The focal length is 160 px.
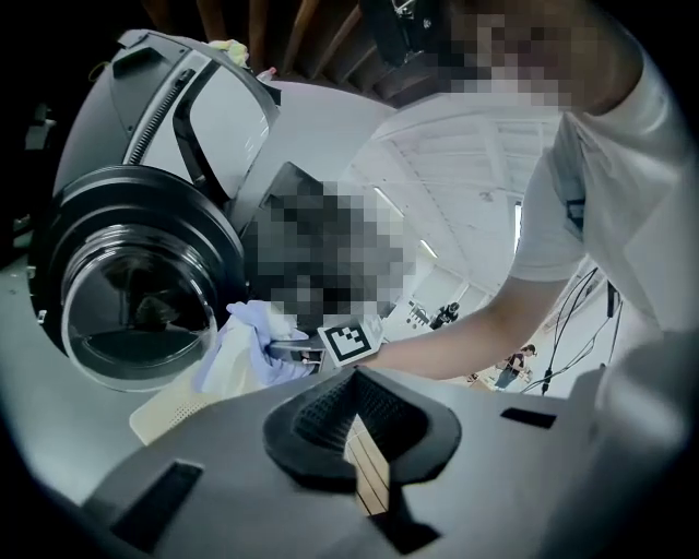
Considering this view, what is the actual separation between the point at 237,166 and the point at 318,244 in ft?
1.294

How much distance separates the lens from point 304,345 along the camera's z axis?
24.1cm

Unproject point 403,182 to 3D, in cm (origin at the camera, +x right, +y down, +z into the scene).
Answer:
(103.6, -207.1, 294.4)

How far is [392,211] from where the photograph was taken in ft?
14.038

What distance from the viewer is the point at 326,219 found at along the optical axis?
42.0 centimetres

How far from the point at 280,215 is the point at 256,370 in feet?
1.130

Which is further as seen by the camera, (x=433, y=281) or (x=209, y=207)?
(x=433, y=281)

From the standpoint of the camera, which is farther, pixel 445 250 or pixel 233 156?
pixel 445 250

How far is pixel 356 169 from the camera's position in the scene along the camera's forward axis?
11.335 ft

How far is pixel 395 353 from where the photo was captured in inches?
9.07

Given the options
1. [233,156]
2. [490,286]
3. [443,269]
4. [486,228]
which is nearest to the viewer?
[233,156]

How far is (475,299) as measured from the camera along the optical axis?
4.560 m

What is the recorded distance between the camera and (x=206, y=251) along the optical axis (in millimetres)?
239

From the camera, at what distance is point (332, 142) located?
1.376 meters

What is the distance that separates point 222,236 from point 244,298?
0.574 ft

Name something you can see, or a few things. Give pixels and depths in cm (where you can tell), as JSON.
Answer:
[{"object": "clothes", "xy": [243, 353], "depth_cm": 22.5}, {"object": "basket", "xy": [176, 411]}]

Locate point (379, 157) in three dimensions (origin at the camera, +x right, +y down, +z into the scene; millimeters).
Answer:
(505, -2366, 2592)

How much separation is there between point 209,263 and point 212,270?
0.052ft
